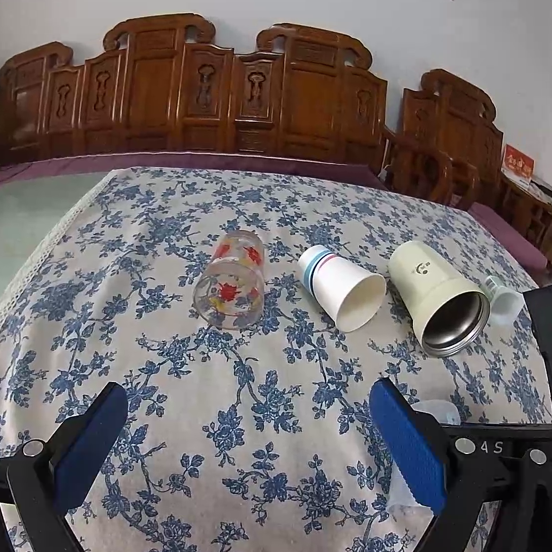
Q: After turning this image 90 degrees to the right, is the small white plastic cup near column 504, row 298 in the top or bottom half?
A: bottom
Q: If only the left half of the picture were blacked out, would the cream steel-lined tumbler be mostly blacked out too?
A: no
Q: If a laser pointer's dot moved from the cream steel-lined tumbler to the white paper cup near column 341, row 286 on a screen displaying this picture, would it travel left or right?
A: left
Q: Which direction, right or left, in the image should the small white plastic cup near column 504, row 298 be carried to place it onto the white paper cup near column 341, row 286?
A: left
